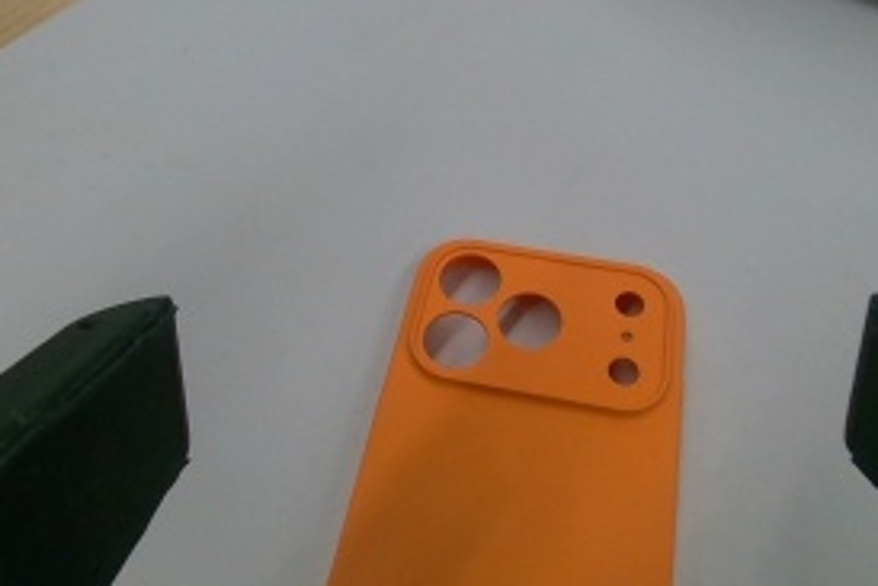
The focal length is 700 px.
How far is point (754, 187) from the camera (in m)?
0.223
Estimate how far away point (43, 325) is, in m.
0.207
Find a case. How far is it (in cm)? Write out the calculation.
Pixel: (533, 488)
Endpoints: (366, 449), (677, 468)
Span in pixels = √((677 - 366)² + (468 - 449)²) = 312 px
Real span ≈ 7.4 cm
Distance from the camera = focal length · real span / span in pixels = 700 · 7.4 / 312 = 16.6 cm
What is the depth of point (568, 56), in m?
0.260
